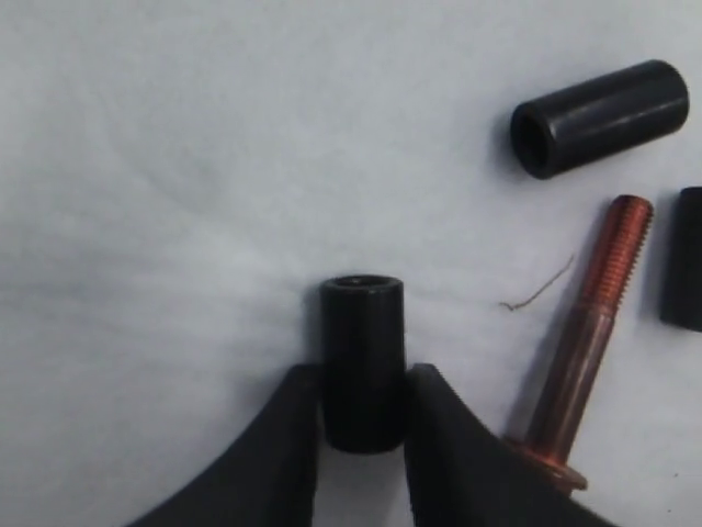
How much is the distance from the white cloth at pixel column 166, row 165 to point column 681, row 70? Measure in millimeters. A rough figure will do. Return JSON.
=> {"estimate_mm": 132}
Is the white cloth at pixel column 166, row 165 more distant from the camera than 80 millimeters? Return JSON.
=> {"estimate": true}
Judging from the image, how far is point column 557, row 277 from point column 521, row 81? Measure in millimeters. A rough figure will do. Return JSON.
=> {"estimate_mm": 51}
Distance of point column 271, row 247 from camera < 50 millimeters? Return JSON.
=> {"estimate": false}
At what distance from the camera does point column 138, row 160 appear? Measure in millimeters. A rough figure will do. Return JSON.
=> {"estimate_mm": 117}
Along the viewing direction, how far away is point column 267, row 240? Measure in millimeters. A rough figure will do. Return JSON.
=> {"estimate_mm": 125}
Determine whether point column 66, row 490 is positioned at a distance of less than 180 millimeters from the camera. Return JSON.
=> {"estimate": true}
